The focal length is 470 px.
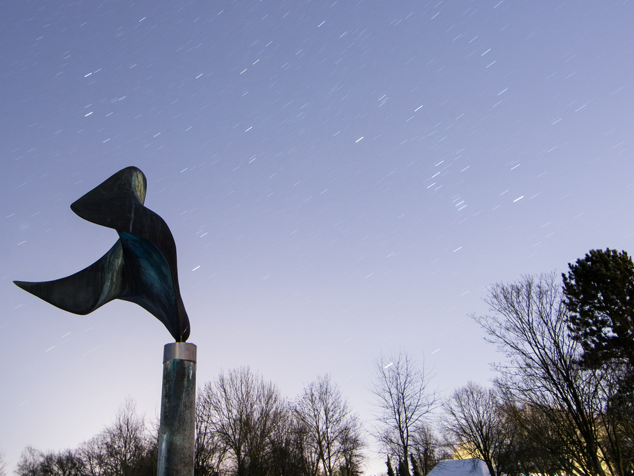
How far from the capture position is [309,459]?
45147 millimetres

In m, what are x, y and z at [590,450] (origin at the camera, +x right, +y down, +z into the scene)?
(11.61, 9.17, 23.52)

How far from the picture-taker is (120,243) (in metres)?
6.59

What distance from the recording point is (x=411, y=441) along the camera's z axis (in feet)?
178

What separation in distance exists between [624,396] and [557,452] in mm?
3808

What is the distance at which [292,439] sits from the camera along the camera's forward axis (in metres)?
44.4

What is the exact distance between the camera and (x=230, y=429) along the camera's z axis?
39.1m

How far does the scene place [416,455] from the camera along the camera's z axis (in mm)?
69133

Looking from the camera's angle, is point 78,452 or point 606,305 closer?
point 606,305

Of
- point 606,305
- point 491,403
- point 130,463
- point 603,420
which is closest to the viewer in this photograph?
point 603,420

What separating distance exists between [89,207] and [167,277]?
4.93ft

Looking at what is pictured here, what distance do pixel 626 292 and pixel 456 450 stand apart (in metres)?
52.7

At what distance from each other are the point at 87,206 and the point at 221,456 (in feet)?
134

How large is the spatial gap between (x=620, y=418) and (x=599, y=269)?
1025 cm

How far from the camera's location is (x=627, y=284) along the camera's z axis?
30.8 m

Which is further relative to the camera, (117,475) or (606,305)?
(117,475)

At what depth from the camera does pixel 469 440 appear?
198ft

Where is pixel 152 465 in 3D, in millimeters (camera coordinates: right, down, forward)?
(-16276, 21949, 45053)

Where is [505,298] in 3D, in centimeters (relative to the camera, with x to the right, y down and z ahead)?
(971, 312, 2729)

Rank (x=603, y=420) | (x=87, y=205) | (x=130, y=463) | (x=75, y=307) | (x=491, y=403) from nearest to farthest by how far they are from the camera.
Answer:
(x=87, y=205) → (x=75, y=307) → (x=603, y=420) → (x=130, y=463) → (x=491, y=403)

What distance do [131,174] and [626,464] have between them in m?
29.9

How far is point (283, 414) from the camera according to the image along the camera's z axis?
43955 mm

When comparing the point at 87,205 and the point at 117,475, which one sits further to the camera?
the point at 117,475
